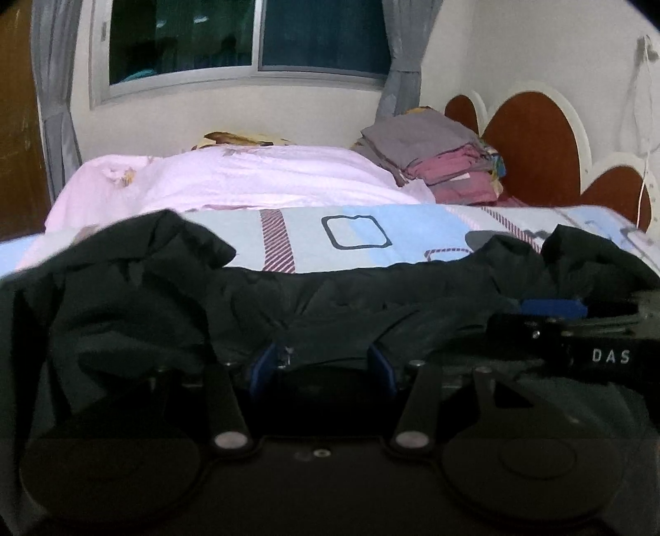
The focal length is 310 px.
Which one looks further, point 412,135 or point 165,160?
point 412,135

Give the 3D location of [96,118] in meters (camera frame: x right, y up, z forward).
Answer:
(-1.151, 0.815, 1.087)

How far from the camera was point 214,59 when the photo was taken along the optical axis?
120.6cm

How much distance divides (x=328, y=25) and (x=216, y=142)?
36.53 inches

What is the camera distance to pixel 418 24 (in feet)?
4.01

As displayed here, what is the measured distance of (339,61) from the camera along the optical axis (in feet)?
4.55

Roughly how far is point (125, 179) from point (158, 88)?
920 millimetres

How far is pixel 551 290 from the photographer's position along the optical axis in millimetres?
198

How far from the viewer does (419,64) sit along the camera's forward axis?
1.41 m

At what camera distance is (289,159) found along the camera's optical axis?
22.10 inches

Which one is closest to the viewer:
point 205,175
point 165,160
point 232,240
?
point 232,240

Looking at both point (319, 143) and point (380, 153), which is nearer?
point (380, 153)

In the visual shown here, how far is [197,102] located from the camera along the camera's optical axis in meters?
1.27

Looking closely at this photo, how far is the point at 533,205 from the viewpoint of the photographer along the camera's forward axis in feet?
3.80

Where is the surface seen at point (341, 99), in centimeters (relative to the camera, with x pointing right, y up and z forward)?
(10.7, 98.6, 149.7)

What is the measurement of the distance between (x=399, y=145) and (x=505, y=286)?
1252mm

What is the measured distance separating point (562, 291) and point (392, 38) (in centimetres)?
171.4

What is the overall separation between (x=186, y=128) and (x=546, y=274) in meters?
1.60

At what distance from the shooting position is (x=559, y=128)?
0.91m

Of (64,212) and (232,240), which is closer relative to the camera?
(232,240)

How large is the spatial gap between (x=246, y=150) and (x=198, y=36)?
1185 millimetres

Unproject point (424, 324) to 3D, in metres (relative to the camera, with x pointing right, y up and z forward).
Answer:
(0.054, -0.025, 0.157)

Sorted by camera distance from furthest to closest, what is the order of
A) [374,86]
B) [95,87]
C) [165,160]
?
[374,86], [95,87], [165,160]
